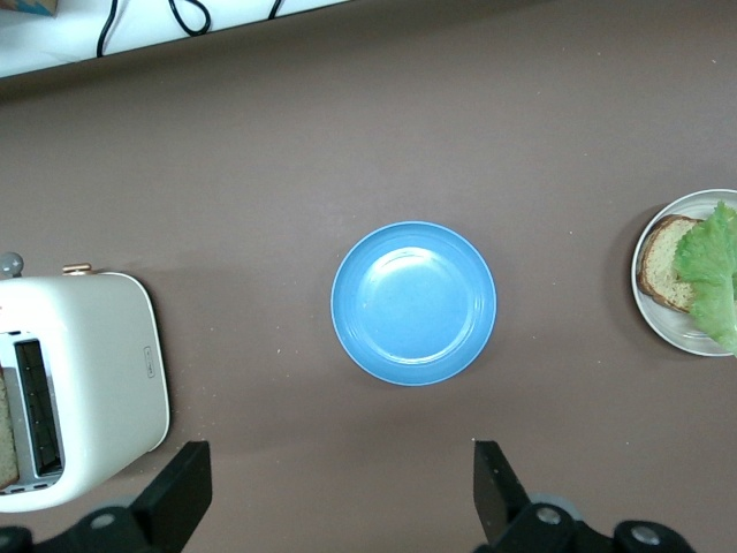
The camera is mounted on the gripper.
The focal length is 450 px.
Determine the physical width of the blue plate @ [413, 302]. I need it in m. About 0.200 metres.
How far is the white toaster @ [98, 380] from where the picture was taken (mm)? The white toaster @ [98, 380] sits about 438 millimetres away.
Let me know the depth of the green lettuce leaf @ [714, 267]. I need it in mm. The camera is 500 millimetres from the green lettuce leaf @ [714, 267].
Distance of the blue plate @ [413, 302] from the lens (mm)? It's roughly 554 millimetres from the lens.
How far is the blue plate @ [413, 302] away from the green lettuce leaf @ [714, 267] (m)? Looks like 0.342 metres.
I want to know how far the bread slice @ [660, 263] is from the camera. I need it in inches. I'd estimate 20.8 inches.
